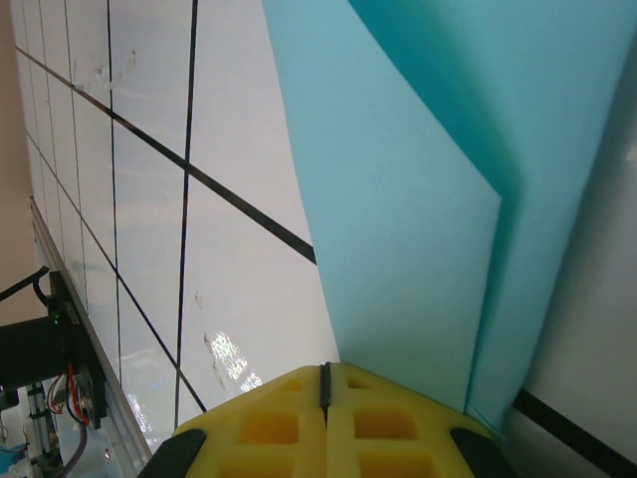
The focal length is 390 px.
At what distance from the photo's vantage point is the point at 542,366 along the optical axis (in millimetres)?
61

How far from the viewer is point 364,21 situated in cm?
7.3

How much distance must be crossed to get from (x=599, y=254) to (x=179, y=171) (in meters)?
0.141

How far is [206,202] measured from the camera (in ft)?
0.462

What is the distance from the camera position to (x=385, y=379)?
0.080 meters

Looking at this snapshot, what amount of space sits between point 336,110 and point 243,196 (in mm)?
51

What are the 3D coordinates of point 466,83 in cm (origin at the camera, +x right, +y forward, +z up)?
(2.3, 6.2, 2.5)

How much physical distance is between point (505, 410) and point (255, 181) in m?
0.084

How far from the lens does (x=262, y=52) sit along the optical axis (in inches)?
4.06

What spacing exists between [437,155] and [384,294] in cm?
2.9

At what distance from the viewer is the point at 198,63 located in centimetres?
13.1

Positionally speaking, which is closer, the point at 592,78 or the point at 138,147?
the point at 592,78

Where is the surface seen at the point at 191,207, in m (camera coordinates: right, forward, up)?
(-0.049, 0.151, 0.014)

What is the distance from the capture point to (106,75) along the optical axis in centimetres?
21.1

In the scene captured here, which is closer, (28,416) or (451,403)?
(451,403)

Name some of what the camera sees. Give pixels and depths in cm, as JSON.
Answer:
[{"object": "worktop", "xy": [149, 199], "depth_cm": 18.7}]

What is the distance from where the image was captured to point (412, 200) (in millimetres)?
71

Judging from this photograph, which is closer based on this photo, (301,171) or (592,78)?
(592,78)
